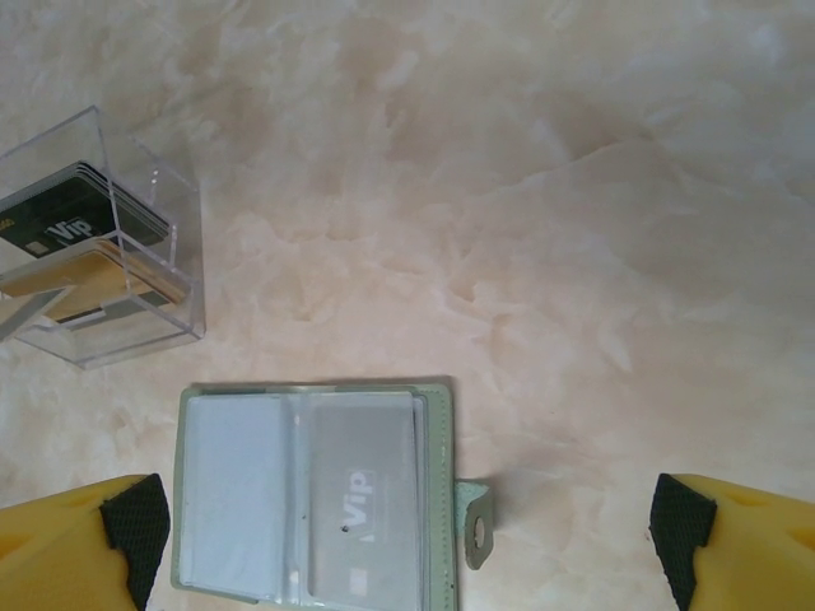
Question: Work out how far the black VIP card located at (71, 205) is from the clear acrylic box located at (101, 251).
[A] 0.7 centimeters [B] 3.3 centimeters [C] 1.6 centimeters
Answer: [B] 3.3 centimeters

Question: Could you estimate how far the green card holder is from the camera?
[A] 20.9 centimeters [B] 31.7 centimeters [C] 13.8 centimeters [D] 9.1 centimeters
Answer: [A] 20.9 centimeters

